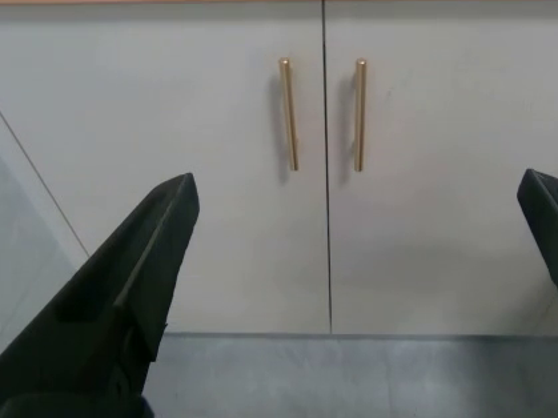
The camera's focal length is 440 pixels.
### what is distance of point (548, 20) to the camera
Looks like 41.1 centimeters.

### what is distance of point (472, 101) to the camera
Looks like 48.9 centimeters.

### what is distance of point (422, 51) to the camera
Looks like 45.1 centimeters.

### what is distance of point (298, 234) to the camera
Looks like 68.3 centimeters.

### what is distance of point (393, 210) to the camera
Looks like 63.1 centimeters.

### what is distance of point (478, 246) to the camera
Looks like 67.5 centimeters.

